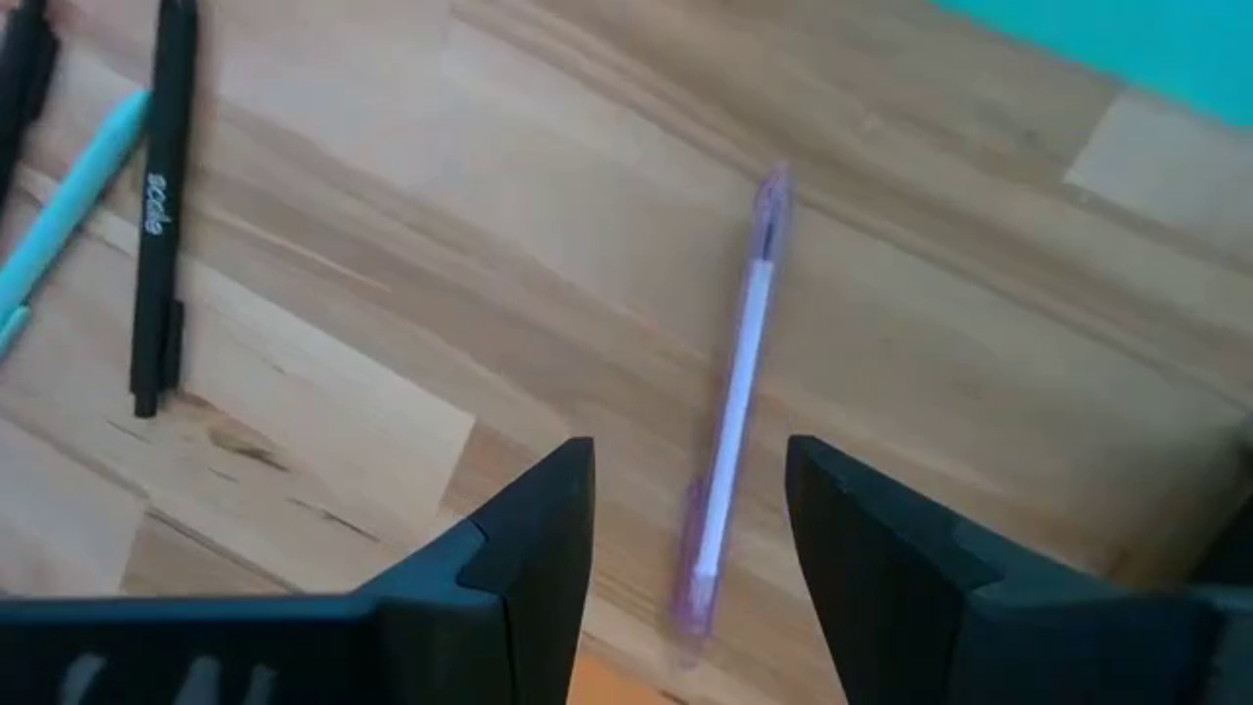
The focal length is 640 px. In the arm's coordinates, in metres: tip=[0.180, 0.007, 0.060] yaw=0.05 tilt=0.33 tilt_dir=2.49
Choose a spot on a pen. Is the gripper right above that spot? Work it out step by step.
Pen: at (711, 492)
Where the gripper would land: (744, 383)
Offset right in the picture ≈ -0.009 m
Offset up in the picture ≈ -0.033 m
Picture right, in the arm's axes = (cos(yaw), sin(yaw)) = (cos(0.05), sin(0.05)) = (0.999, 0.050)
Picture up, in the arm's axes = (-sin(yaw), cos(yaw)) = (-0.050, 0.999)
Move = offset right · picture right + offset up · picture up = -0.009 · (0.999, 0.050) + (-0.033) · (-0.050, 0.999) = (-0.007, -0.033) m
Goal = tip + move = (0.180, 0.007) + (-0.007, -0.033) = (0.173, -0.026) m
Length of the move = √((-0.007)² + (-0.033)²) = 0.034 m
Lined up (within 0.02 m)? 0.034 ≥ 0.02, so no
